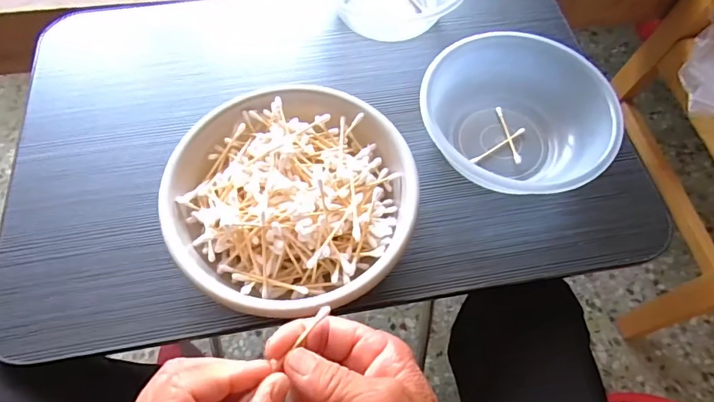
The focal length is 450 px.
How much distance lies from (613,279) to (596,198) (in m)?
0.579

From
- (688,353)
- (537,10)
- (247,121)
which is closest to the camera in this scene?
(247,121)

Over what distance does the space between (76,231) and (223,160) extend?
0.496 feet

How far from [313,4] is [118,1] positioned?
0.769 ft

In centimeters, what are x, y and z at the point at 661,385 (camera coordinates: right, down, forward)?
(53.9, 32.6, 79.6)

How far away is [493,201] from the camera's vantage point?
409 mm

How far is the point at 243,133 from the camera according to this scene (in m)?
0.379

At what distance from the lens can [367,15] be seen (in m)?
0.532

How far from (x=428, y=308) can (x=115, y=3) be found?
0.597m

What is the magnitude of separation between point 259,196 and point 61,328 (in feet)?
0.629

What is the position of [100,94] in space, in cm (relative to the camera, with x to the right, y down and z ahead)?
(-26.7, -11.1, 46.7)

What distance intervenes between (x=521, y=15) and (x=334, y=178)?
340mm

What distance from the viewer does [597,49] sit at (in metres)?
1.214

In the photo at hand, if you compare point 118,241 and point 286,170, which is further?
point 118,241

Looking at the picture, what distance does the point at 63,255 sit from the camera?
387 mm

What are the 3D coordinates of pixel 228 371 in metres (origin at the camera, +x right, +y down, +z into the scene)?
(-0.063, 0.084, 0.221)

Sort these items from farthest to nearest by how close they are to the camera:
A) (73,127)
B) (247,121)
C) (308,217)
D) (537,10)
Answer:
(537,10), (73,127), (247,121), (308,217)

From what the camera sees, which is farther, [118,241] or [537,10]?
[537,10]

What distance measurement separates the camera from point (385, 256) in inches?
12.57

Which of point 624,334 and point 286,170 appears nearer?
point 286,170

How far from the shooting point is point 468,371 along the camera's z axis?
43.0cm

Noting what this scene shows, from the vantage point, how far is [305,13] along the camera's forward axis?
0.531 m

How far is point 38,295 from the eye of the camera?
36.8 centimetres
